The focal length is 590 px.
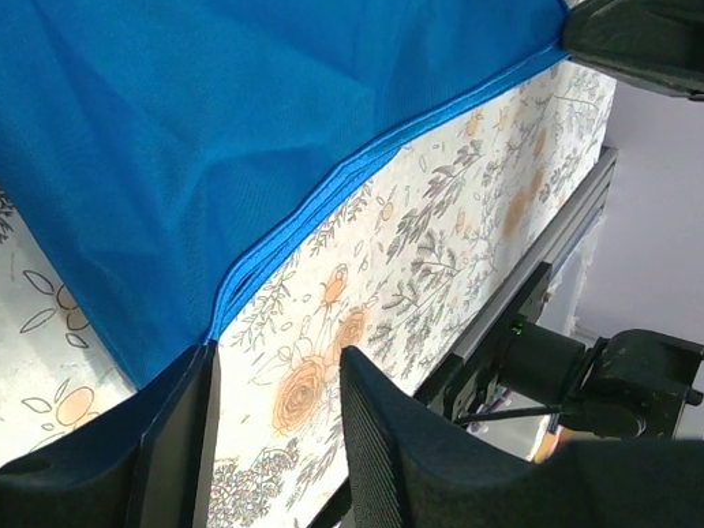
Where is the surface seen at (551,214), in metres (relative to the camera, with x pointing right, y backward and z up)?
(0.183, -0.570, 0.045)

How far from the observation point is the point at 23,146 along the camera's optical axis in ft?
0.388

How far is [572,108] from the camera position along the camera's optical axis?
1.647 feet

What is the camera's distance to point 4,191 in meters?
0.125

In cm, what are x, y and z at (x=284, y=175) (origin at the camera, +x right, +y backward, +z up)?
(-2.3, -19.8, 3.0)

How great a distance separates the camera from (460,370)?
1.538ft

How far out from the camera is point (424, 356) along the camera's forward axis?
0.409 metres

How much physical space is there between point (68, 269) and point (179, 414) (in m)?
0.069

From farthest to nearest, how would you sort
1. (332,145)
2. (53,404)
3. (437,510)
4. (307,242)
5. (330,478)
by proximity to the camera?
(330,478)
(307,242)
(332,145)
(53,404)
(437,510)

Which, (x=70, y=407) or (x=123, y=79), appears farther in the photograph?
(x=70, y=407)

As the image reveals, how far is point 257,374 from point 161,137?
123 mm

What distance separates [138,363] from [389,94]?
14.1cm

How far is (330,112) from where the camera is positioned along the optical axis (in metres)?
0.209

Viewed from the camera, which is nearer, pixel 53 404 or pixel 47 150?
pixel 47 150

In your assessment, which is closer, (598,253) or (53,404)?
(53,404)

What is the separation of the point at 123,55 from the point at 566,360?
454 mm

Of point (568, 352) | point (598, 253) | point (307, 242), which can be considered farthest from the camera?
point (598, 253)

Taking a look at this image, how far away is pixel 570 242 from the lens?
2.155ft

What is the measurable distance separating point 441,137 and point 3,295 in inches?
9.21

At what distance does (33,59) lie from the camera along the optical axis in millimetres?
115

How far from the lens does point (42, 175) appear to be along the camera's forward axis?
0.124 m

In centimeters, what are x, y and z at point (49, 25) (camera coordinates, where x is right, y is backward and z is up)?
(-6.3, -11.6, 5.0)

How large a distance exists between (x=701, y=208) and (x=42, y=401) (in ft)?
2.416
